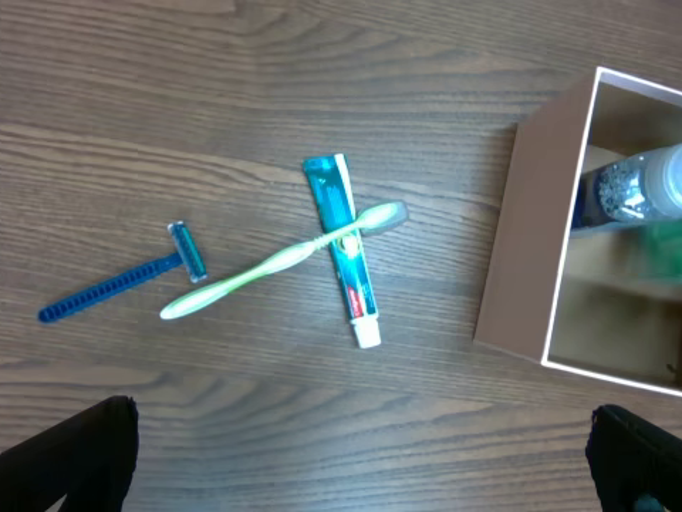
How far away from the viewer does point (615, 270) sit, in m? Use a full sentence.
From the look of it, point (615, 270) is 0.374 m from the camera.
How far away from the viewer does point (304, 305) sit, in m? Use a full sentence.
Point (304, 305) appears at a camera distance of 0.348 m.
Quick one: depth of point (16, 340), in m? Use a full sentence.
Point (16, 340) lies at roughly 0.327 m from the camera.
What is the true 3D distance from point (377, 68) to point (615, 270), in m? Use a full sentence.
The distance of point (377, 68) from point (615, 270) is about 0.259 m.
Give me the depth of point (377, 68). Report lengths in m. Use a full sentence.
In this image, the depth of point (377, 68) is roughly 0.366 m.
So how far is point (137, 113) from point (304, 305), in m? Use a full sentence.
A string stretched from point (137, 113) to point (304, 305) would measure 0.187 m.
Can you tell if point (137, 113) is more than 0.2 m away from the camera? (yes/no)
Yes
